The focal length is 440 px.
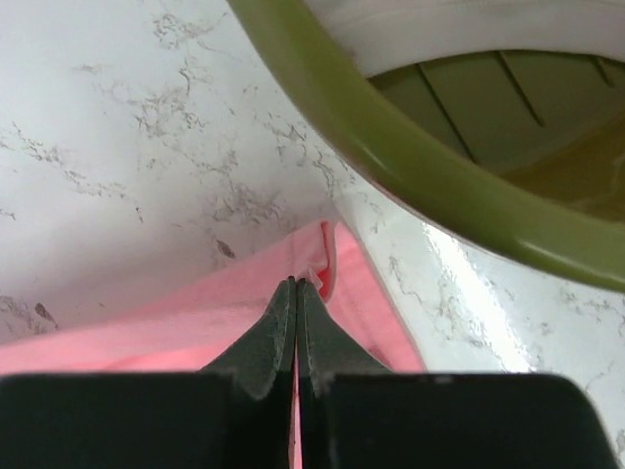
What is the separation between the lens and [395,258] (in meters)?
0.232

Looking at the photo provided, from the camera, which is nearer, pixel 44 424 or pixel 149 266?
pixel 44 424

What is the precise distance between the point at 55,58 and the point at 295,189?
15.9cm

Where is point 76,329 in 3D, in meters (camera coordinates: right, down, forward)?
(-0.144, 0.058, 0.266)

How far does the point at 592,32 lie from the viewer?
0.182m

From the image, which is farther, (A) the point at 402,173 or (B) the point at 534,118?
(B) the point at 534,118

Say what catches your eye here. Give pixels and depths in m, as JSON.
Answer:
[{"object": "basket", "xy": [440, 184], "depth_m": 0.058}]

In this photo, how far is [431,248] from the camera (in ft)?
0.751

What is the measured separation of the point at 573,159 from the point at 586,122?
2.0 cm

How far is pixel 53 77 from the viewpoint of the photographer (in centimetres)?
25.0

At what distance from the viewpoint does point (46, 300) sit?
26.9cm

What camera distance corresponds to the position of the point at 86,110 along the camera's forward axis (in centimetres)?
24.9

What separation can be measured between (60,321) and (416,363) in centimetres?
21.5

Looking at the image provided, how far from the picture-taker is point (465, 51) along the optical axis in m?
0.189

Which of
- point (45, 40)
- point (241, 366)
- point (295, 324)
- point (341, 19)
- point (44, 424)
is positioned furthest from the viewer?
point (45, 40)

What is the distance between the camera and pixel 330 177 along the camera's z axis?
23.2 cm

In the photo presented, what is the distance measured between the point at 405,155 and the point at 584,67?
17.8cm

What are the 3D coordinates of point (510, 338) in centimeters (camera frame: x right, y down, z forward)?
(10.2, 5.3, 22.8)
